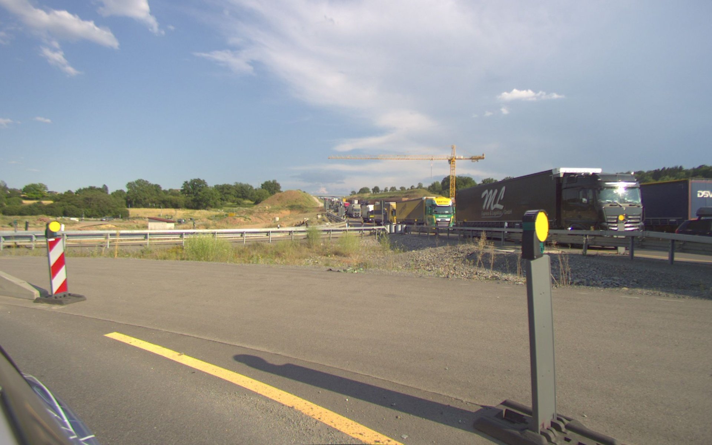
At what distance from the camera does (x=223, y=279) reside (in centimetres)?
910

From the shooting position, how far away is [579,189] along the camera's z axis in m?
17.9

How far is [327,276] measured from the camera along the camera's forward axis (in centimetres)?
911

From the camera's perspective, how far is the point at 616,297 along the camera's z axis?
6.27 m

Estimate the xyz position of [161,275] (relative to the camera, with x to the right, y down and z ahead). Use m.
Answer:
(-4.96, 1.39, 9.73)

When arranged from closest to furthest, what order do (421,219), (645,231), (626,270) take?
(626,270) → (645,231) → (421,219)

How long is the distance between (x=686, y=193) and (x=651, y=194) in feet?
7.48

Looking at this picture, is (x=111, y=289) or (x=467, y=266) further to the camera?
(x=467, y=266)

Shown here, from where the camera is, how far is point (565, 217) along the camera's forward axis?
19184mm

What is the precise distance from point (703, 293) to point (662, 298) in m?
1.31

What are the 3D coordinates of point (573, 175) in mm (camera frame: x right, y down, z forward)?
(11125, -2231, 18446)

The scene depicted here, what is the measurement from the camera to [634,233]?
1141cm

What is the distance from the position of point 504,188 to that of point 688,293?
62.4ft

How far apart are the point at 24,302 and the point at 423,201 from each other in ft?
127

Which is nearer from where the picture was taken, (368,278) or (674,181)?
(368,278)

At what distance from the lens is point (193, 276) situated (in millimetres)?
9396

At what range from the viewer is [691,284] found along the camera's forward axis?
7.86 m

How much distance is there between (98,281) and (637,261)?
565 inches

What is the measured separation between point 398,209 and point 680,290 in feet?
155

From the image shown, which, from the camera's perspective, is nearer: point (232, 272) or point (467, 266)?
point (232, 272)

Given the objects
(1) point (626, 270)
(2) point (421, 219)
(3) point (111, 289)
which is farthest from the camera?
(2) point (421, 219)

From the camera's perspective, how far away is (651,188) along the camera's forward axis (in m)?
25.3

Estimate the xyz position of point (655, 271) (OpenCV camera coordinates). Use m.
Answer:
(7.46, 1.19, 9.05)
